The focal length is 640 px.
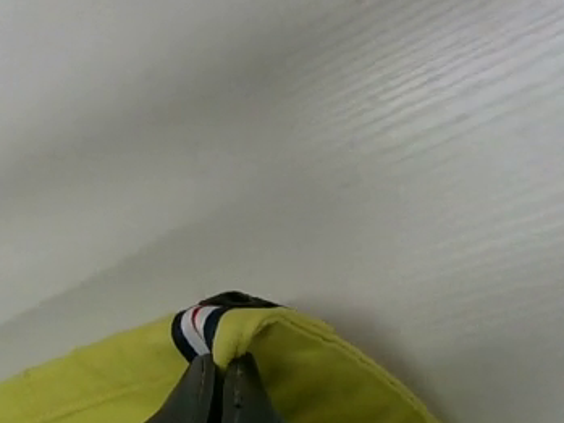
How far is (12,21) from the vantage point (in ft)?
0.741

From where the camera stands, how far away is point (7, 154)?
230mm

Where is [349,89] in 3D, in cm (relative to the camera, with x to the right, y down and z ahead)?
(1.9, -3.4, 18.8)

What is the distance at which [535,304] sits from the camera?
0.174 metres

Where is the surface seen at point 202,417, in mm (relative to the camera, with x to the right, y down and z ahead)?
(-13, 33, 99)

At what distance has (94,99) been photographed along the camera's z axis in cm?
21.7

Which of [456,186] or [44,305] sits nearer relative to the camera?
[456,186]

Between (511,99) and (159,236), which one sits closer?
(511,99)

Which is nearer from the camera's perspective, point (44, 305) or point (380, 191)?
point (380, 191)

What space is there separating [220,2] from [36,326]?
13.2 centimetres

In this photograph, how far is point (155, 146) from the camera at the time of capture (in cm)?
21.0

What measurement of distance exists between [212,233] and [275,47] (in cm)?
5.9

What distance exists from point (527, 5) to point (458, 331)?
0.288ft

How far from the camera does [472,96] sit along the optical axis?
0.583 ft

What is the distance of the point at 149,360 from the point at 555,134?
0.131m

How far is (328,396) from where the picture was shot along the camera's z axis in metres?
0.170

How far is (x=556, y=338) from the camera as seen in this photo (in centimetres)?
17.3

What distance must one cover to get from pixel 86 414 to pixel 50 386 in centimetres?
1.7

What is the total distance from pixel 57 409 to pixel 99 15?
5.17 inches

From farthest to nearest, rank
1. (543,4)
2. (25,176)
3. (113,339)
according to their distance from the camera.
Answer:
(25,176) → (113,339) → (543,4)

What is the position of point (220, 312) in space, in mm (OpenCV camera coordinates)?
(-14, 24, 147)

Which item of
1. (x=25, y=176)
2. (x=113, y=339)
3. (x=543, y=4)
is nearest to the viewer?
(x=543, y=4)

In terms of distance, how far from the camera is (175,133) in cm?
20.7
